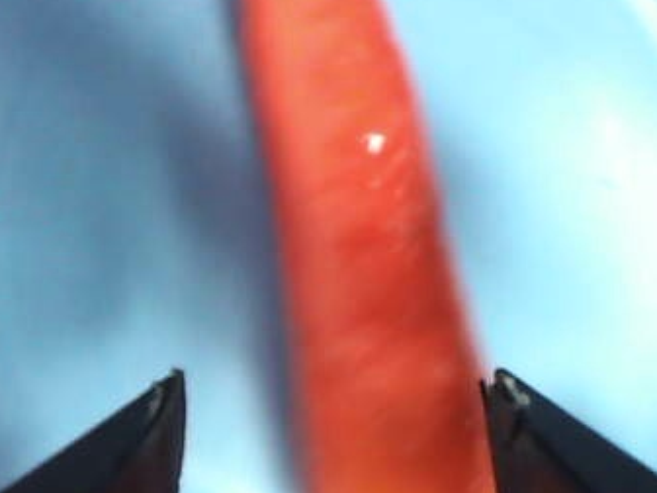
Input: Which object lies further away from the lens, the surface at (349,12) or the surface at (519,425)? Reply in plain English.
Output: The surface at (349,12) is further away.
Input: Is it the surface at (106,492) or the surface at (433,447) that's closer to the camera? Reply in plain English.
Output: The closer one is the surface at (106,492).
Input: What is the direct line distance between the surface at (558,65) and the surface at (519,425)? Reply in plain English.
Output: 0.112 m
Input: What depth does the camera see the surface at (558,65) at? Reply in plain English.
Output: The camera is 0.202 m from the surface at (558,65).
